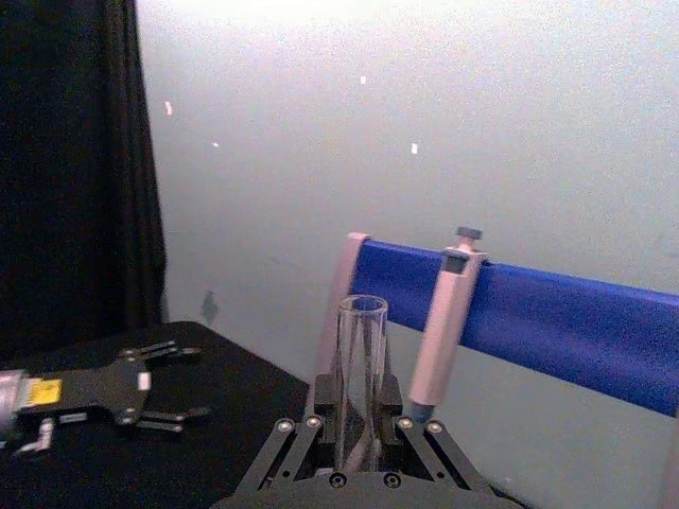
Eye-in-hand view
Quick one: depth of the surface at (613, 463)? About 0.370 metres
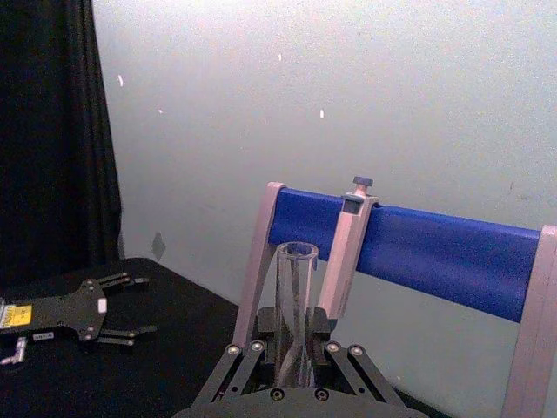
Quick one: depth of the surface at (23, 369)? About 0.471 metres
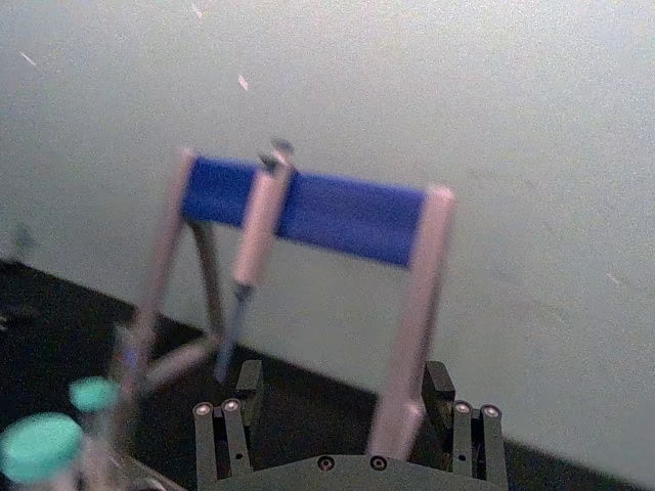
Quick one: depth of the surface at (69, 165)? About 0.677 metres
